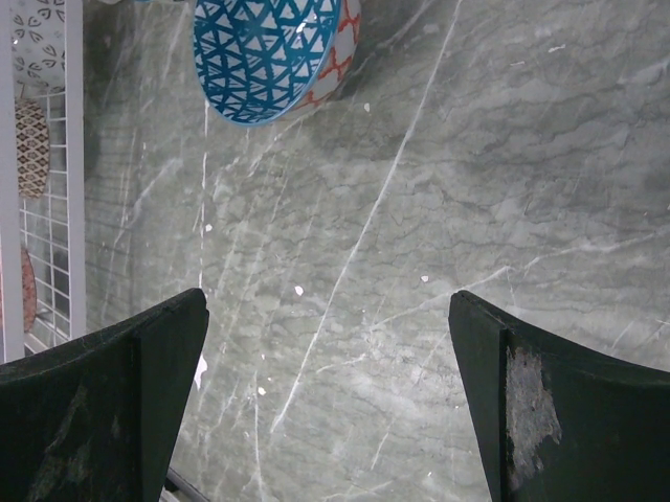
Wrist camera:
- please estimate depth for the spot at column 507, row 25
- The depth is 19.8 centimetres.
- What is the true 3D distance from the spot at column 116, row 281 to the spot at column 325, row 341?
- The distance is about 30.3 centimetres.
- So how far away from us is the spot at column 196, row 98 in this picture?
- 34.9 centimetres, roughly.
